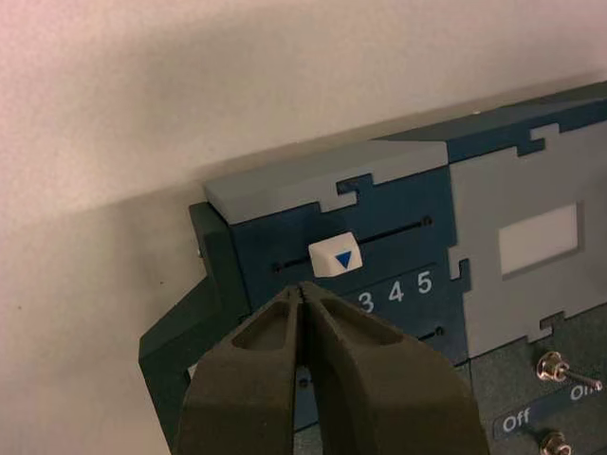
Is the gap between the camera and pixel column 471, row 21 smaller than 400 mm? Yes.
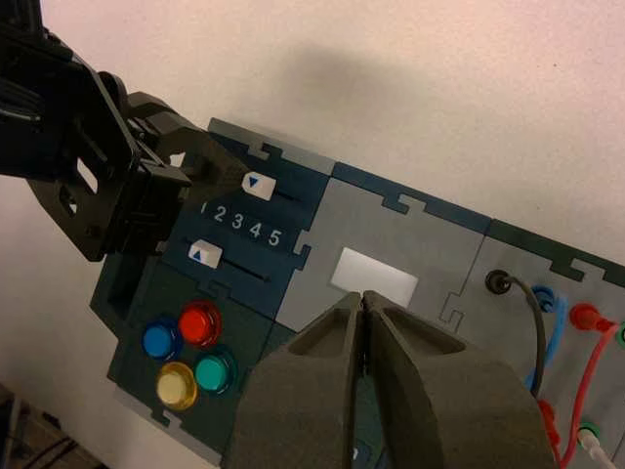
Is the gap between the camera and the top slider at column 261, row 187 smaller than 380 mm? Yes.
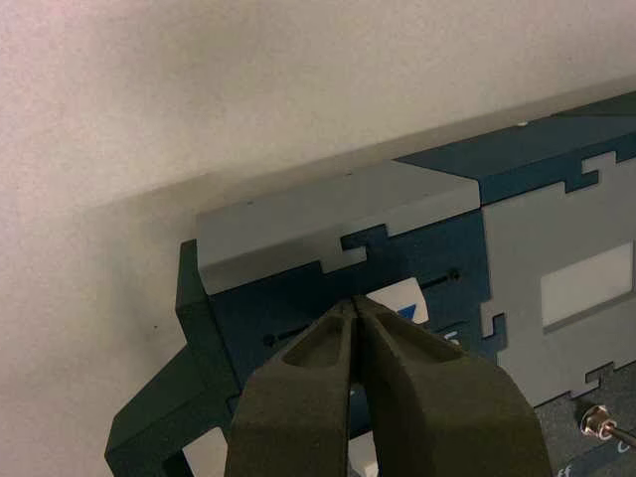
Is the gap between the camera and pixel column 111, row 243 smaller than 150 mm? No.
